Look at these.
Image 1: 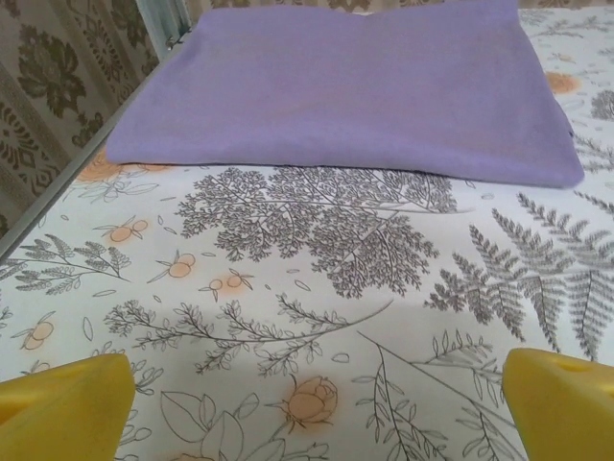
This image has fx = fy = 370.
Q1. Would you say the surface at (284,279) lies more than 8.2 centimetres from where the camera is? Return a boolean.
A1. true

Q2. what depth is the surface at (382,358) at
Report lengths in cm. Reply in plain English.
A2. About 15.0 centimetres from the camera.

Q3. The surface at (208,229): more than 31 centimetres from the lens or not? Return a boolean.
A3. false

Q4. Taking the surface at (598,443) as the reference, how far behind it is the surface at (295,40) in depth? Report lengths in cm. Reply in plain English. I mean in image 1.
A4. Around 24.5 centimetres deeper.

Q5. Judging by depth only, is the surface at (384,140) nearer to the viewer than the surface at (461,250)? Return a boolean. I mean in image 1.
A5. false

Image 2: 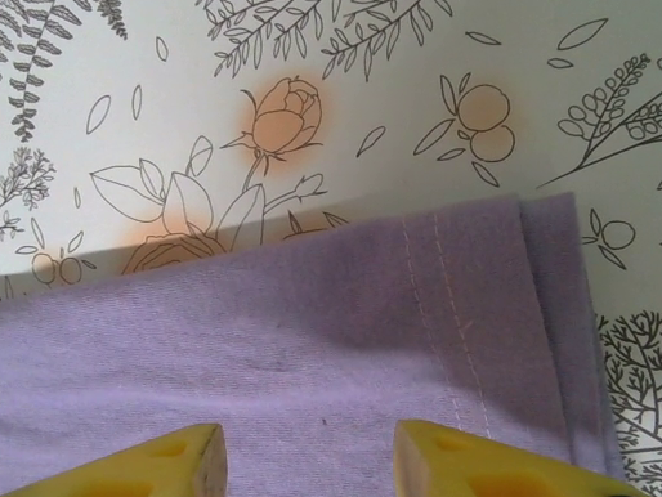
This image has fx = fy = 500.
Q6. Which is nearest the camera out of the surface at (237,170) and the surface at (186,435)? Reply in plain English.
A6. the surface at (186,435)

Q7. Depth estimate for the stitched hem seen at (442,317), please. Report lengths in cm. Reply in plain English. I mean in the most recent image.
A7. About 11.0 centimetres from the camera.

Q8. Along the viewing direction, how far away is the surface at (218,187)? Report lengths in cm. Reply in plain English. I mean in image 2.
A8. About 12.7 centimetres.

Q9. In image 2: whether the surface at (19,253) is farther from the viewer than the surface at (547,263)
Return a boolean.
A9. true

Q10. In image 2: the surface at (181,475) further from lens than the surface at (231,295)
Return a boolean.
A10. false

